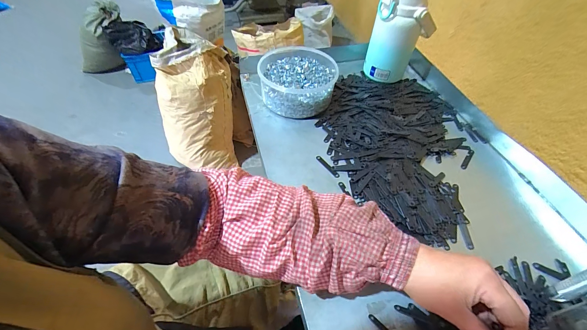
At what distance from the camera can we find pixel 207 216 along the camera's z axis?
27.9 cm

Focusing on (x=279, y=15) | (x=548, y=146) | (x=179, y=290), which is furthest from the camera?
(x=279, y=15)

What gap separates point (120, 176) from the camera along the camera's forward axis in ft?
0.727

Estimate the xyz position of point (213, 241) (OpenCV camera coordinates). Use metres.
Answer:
(-0.090, 0.086, 0.301)

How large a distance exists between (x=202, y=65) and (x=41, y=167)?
100.6cm

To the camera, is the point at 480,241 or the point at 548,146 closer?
the point at 480,241

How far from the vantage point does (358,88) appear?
1.868 feet

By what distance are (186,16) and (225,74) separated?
0.344 metres

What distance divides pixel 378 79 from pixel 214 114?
0.817 meters

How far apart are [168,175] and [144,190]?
0.105ft

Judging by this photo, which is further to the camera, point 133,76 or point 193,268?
point 133,76

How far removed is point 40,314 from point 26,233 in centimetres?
5.1

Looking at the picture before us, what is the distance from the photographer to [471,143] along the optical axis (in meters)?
0.476

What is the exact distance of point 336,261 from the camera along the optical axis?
26.5cm

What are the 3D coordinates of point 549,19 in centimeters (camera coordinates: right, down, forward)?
(100.5, -57.3, 104.9)

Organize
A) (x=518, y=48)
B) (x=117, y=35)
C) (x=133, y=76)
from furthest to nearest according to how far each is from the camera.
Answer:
(x=133, y=76), (x=117, y=35), (x=518, y=48)

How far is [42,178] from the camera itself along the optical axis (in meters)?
0.176

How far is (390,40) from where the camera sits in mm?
531

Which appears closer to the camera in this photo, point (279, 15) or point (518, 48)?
point (518, 48)

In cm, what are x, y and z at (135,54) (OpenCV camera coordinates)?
(-103.7, -72.4, 175.5)

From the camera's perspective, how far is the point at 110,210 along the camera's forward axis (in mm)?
209

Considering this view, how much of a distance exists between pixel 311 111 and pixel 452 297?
35.8 centimetres

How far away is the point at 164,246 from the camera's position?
259 millimetres
